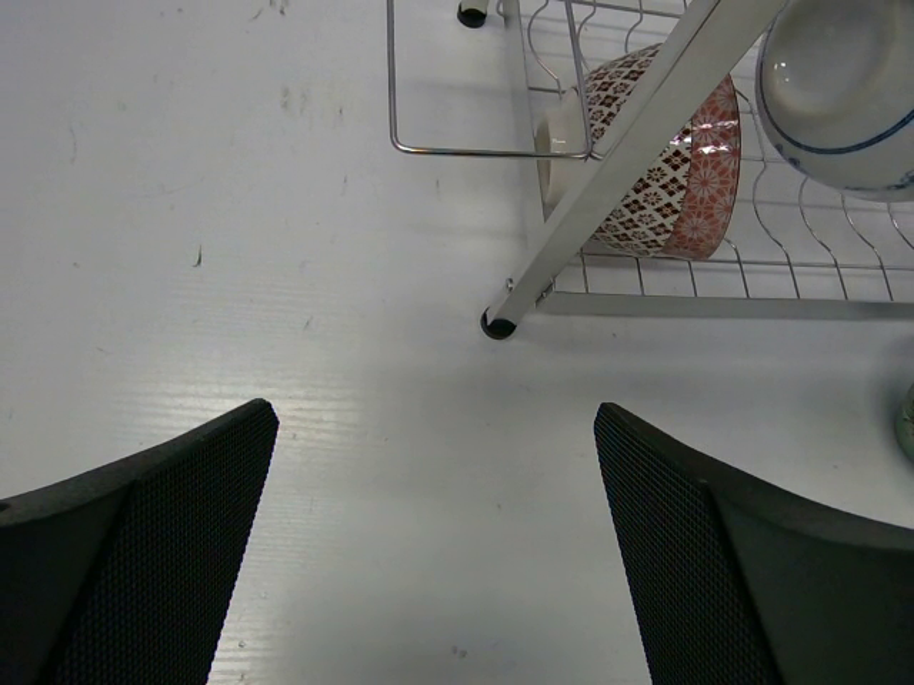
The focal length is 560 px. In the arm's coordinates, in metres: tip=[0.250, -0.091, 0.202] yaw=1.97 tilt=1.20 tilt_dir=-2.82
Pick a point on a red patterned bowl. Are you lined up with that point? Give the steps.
Red patterned bowl: at (677, 210)
Where the gripper would land, going straight down: (378, 474)
Gap right in the image: about 0.134 m
Gap up in the image: about 0.124 m
Image right, in the arm's axes = (cos(yaw), sin(yaw)) = (cos(1.97), sin(1.97)) = (-0.389, 0.921)
Image up, in the arm's axes = (-sin(yaw), cos(yaw)) = (-0.921, -0.389)
Move = gap right * image right + gap up * image up = 0.134 * (-0.389, 0.921) + 0.124 * (-0.921, -0.389) = (-0.166, 0.075) m
Goal = tip + move = (0.250, -0.091) + (-0.166, 0.075) = (0.084, -0.016) m
Length of the move = sqrt((-0.166)^2 + 0.075^2) = 0.182 m
Lined up (within 0.02 m)? 0.182 >= 0.02, so no
